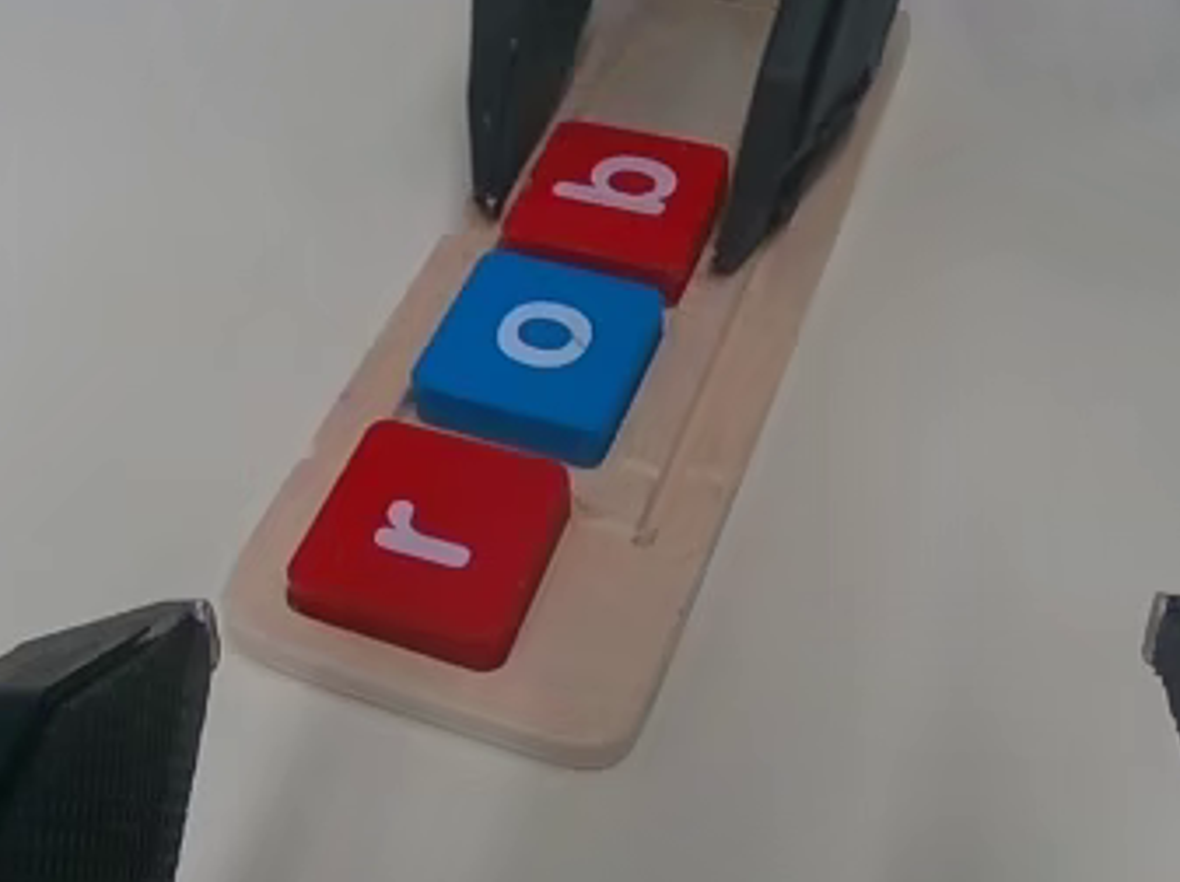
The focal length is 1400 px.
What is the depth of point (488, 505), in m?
0.186
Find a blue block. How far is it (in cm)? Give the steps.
Pixel: (540, 355)
Opposite edges: (438, 326), (637, 382)
Apparent size = sqrt((637 - 438)^2 + (382 - 326)^2) = 207 px
Real size: about 3.1 cm
Depth = focal length * real size / apparent size = 1400 * 3.1 / 207 = 21.0 cm
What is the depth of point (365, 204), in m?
0.237
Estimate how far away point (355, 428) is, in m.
0.203
